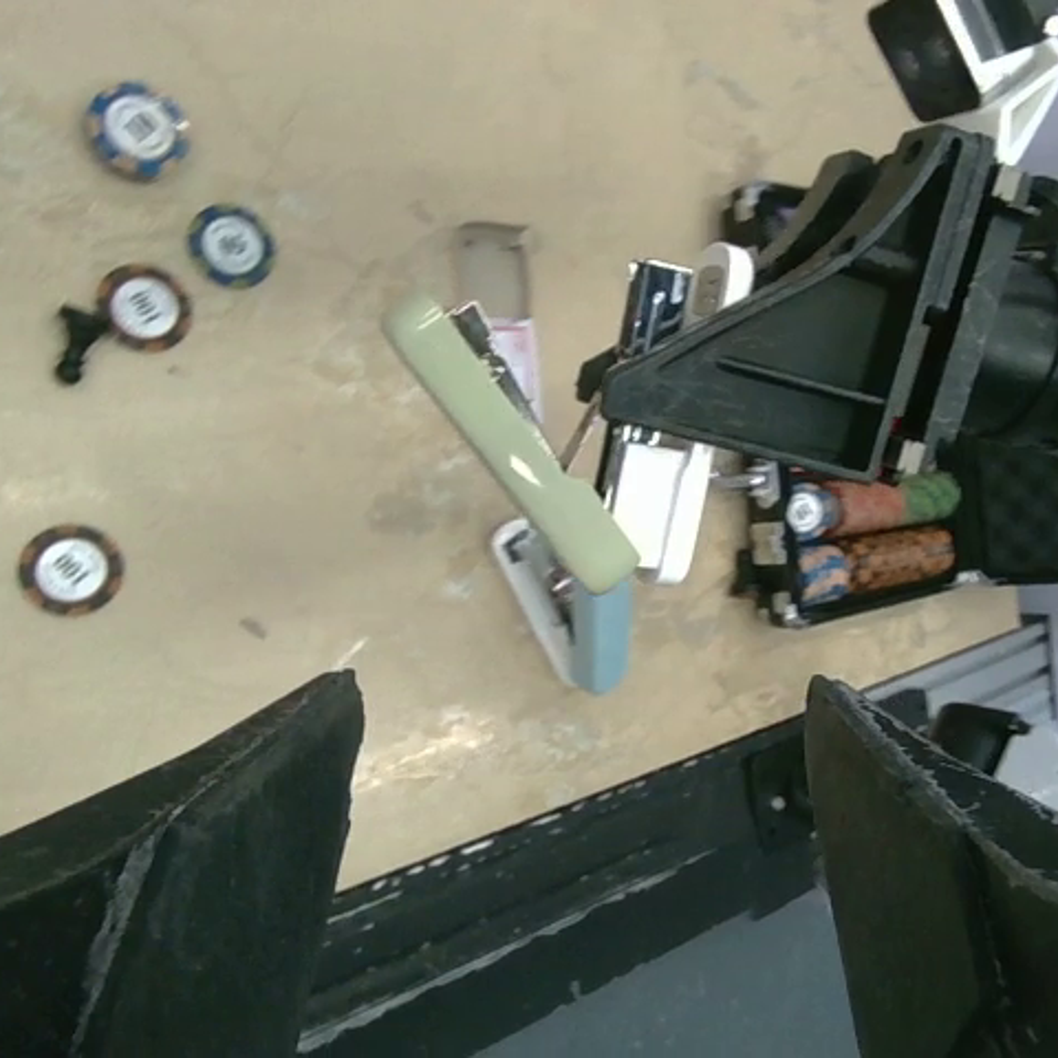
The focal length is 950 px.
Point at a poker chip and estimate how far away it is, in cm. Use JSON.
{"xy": [232, 243], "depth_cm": 45.0}
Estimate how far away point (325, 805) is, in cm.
12.5
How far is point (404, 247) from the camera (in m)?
0.507
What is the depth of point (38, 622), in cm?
40.1
